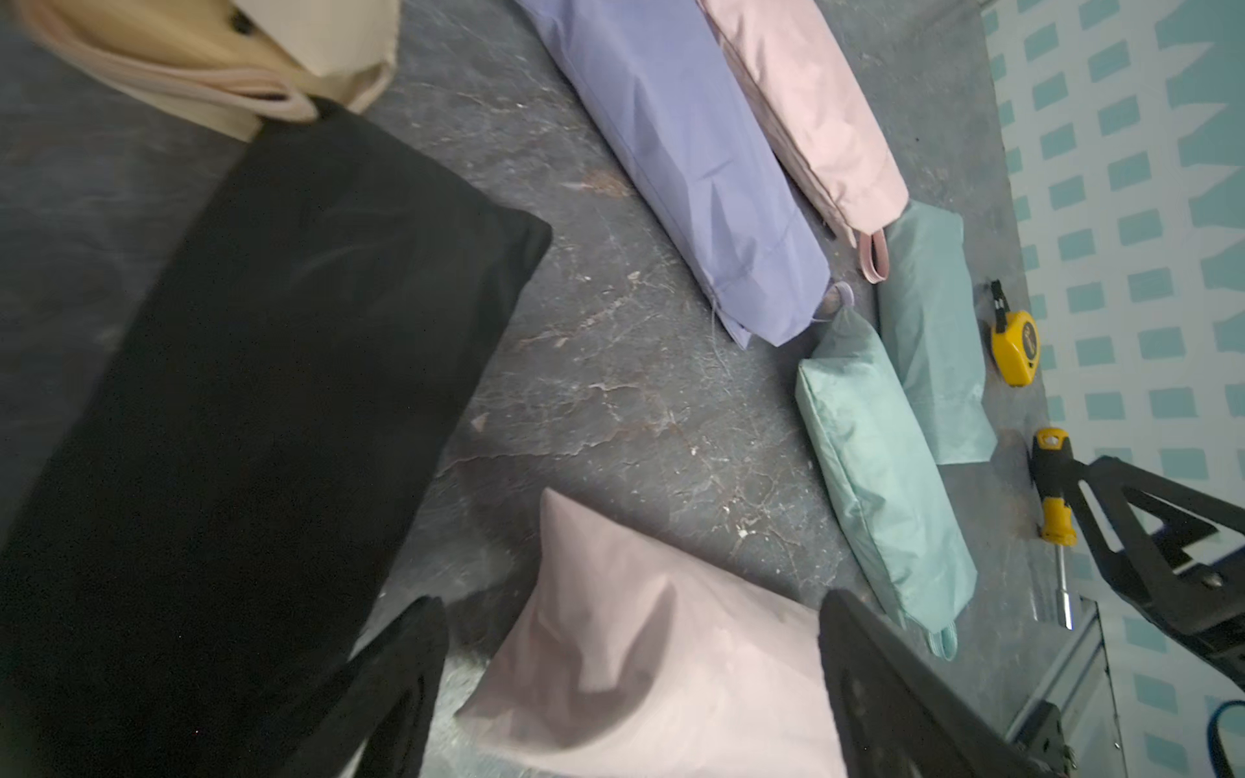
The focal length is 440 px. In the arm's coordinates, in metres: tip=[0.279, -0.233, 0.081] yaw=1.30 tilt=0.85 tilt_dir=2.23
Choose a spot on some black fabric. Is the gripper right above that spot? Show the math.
Black fabric: at (218, 511)
Going straight down, the gripper lands at: (554, 583)
Gap right in the picture ≈ -0.074 m
Gap up in the picture ≈ 0.024 m
Picture right, in the arm's axes = (cos(yaw), sin(yaw)) = (cos(1.30), sin(1.30)) = (0.267, 0.964)
Picture up, in the arm's axes = (-sin(yaw), cos(yaw)) = (-0.964, 0.267)
Move = gap right × picture right + gap up × picture up = -0.074 × (0.267, 0.964) + 0.024 × (-0.964, 0.267) = (-0.043, -0.065) m
New position = tip + move = (0.279, -0.233) + (-0.043, -0.065) = (0.236, -0.298) m
Length of the move = √((-0.043)² + (-0.065)²) = 0.078 m
Lined up (within 0.02 m)? 0.078 ≥ 0.02, so no
